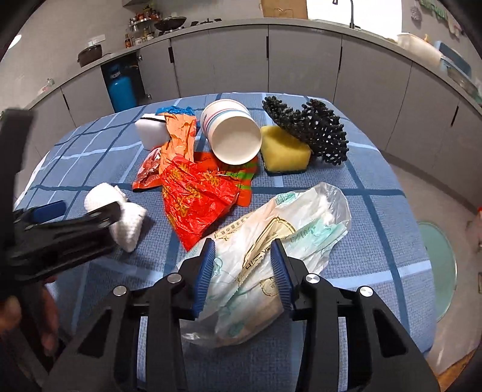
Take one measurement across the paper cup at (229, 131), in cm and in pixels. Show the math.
Physical size ≈ 4.7 cm
Endpoints: (209, 142), (253, 120)
Size in pixels = sqrt((253 - 209)^2 + (142 - 120)^2) = 49 px
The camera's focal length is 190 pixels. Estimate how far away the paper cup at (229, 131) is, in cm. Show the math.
Distance from the camera = focal length * physical size / size in pixels = 190 * 4.7 / 49 = 18.2 cm
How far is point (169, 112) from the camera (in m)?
0.197
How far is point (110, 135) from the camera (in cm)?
33.3
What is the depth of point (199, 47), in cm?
98.8
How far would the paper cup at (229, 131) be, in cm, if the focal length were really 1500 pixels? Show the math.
Distance from the camera = focal length * physical size / size in pixels = 1500 * 4.7 / 49 = 143.9 cm
